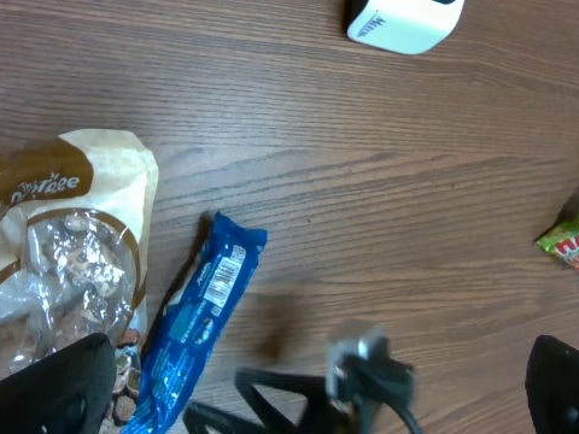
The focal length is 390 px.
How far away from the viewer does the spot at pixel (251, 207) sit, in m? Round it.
About 0.34 m
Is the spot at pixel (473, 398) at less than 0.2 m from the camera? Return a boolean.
False
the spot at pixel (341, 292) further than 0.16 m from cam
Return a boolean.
True
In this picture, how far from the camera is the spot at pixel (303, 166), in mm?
About 357 mm
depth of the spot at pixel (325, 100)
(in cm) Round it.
About 36 cm
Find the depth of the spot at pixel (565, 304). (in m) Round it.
About 0.49 m
